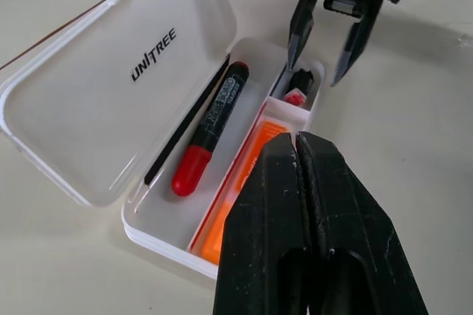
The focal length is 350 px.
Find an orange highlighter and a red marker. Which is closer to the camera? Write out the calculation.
Orange highlighter: pixel (267, 129), depth ≈ 25.9 cm
Red marker: pixel (197, 156), depth ≈ 23.4 cm
Comparison: 23.4 < 25.9
Answer: red marker
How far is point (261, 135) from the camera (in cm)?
25.5
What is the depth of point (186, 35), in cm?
25.7
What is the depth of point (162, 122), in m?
0.24
